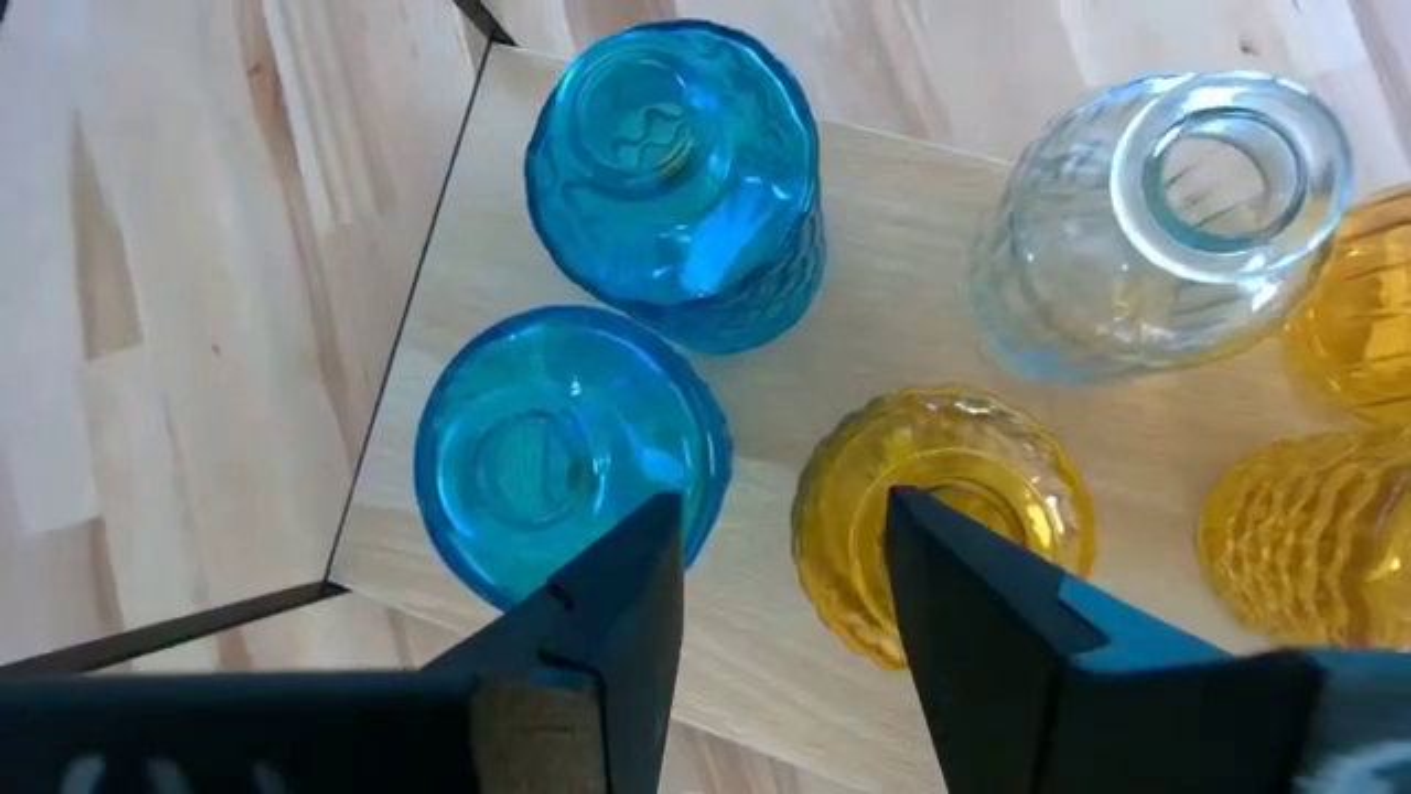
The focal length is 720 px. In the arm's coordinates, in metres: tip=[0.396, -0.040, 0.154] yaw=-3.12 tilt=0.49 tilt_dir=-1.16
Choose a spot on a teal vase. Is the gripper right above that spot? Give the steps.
Teal vase: at (574, 453)
Going straight down, the gripper lands at: (806, 508)
Error right in the image ≈ -0.044 m
Error up in the image ≈ 0.010 m
Image right, in the arm's axes = (cos(yaw), sin(yaw)) = (cos(-3.12), sin(-3.12)) = (-1.000, -0.022)
Image up, in the arm's axes = (-sin(yaw), cos(yaw)) = (0.022, -1.000)
Move = error right · image right + error up · image up = -0.044 · (-1.000, -0.022) + 0.010 · (0.022, -1.000) = (0.044, -0.009) m
New position = tip + move = (0.396, -0.040) + (0.044, -0.009) = (0.440, -0.049) m
Length of the move = √(0.044² + (-0.009)²) = 0.045 m
Lined up (within 0.02 m)? 0.045 ≥ 0.02, so no
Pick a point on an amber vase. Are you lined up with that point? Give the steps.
Amber vase: at (995, 446)
Going straight down, the gripper lands at: (806, 508)
Error right in the image ≈ 0.035 m
Error up in the image ≈ 0.011 m
Image right, in the arm's axes = (cos(yaw), sin(yaw)) = (cos(-3.12), sin(-3.12)) = (-1.000, -0.022)
Image up, in the arm's axes = (-sin(yaw), cos(yaw)) = (0.022, -1.000)
Move = error right · image right + error up · image up = 0.035 · (-1.000, -0.022) + 0.011 · (0.022, -1.000) = (-0.035, -0.012) m
New position = tip + move = (0.396, -0.040) + (-0.035, -0.012) = (0.361, -0.052) m
Length of the move = √((-0.035)² + (-0.012)²) = 0.037 m
Lined up (within 0.02 m)? 0.037 ≥ 0.02, so no
